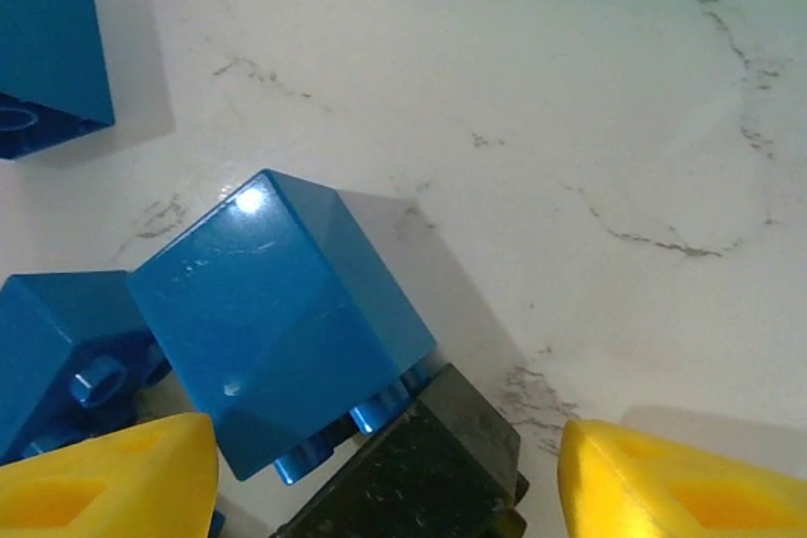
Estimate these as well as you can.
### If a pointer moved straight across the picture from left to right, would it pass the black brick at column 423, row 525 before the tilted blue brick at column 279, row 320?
No.

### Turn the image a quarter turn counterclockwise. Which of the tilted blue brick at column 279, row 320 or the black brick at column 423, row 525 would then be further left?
The tilted blue brick.

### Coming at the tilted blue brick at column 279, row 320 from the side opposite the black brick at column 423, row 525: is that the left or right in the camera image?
Left.

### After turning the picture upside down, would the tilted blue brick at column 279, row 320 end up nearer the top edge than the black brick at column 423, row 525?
No.

